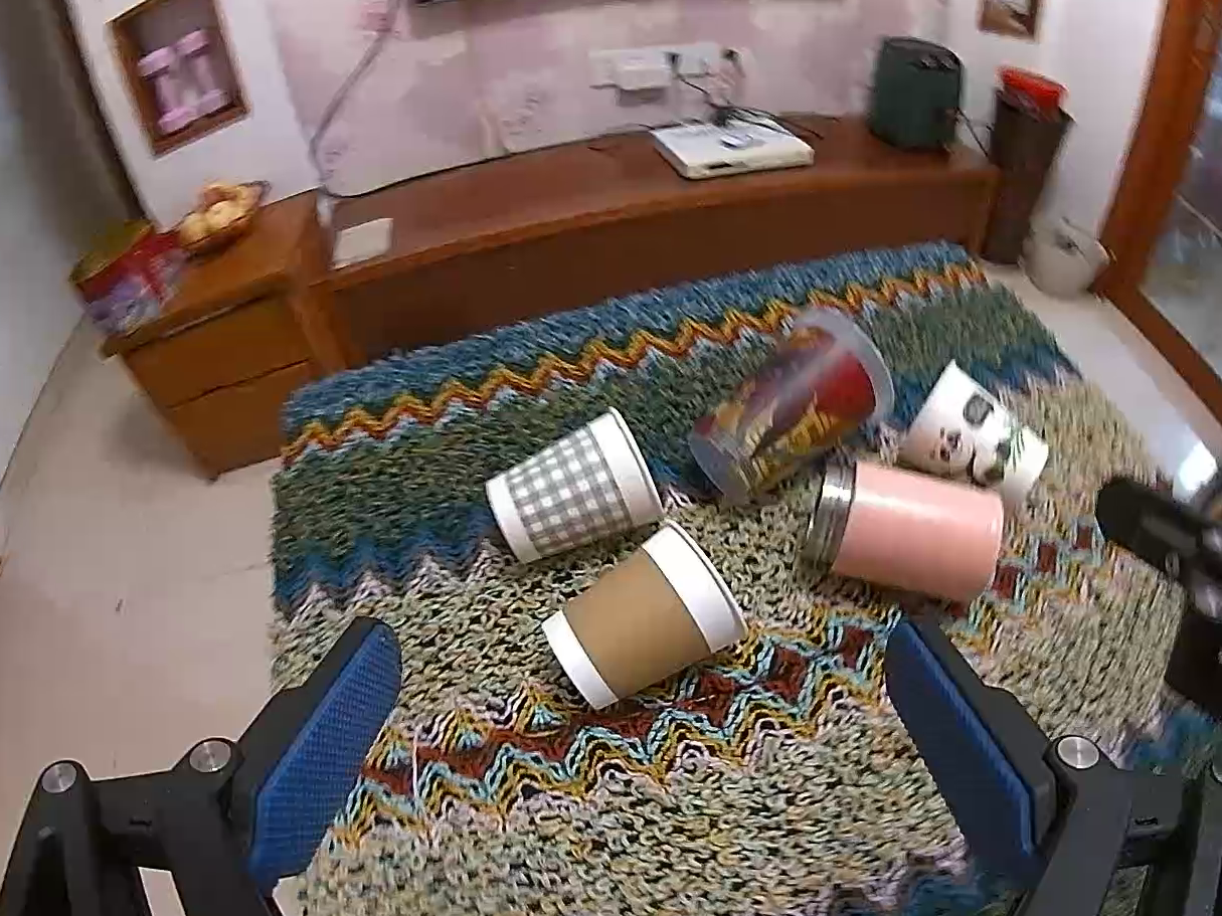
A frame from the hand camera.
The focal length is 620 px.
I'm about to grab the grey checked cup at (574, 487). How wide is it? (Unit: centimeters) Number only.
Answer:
6.0
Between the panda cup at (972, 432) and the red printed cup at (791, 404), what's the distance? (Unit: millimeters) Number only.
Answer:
114
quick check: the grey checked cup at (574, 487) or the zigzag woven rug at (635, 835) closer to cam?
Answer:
zigzag woven rug
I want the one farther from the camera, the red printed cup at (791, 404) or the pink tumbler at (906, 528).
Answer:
red printed cup
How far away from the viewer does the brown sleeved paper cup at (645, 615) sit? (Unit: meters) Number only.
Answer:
0.274
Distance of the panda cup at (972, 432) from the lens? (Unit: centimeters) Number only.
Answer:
33.2
